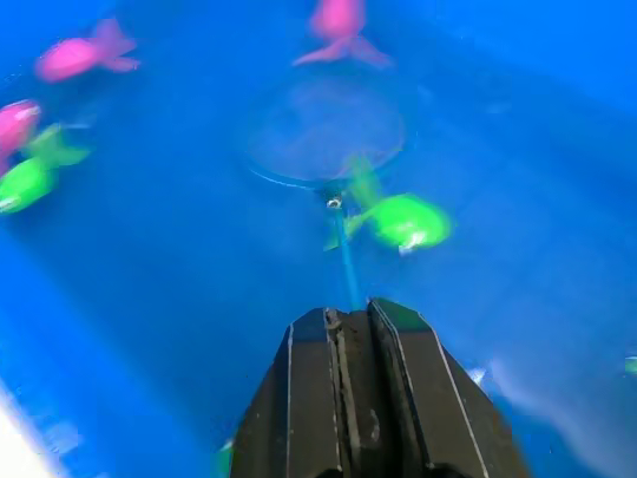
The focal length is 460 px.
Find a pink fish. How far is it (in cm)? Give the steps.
Pixel: (70, 58)
Endpoints: (42, 56), (134, 42)
Span in the image = √((134 − 42)² + (56 − 42)²) = 93 px
Physical span ≈ 4.0 cm
Depth = focal length × physical span / span in the image = 460 × 4.0 / 93 = 19.8 cm
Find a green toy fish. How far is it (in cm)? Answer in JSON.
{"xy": [408, 223], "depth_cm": 17.0}
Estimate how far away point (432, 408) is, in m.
0.061
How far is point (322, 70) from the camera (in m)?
0.201
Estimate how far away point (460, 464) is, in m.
0.056
